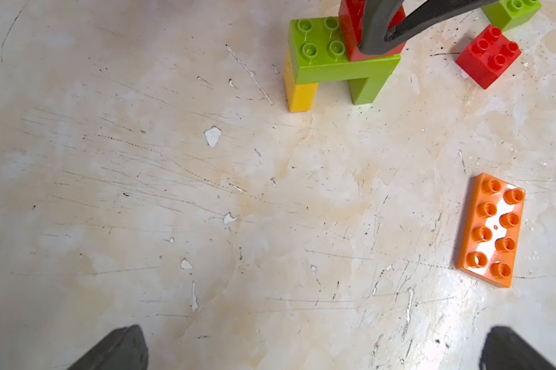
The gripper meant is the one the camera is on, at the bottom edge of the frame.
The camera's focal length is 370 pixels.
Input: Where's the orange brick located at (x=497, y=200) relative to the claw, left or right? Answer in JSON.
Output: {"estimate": "right"}
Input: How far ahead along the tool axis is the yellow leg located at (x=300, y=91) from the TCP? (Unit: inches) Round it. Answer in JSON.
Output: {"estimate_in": 6}
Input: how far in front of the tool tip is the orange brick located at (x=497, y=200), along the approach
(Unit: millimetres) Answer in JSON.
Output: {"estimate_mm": 141}
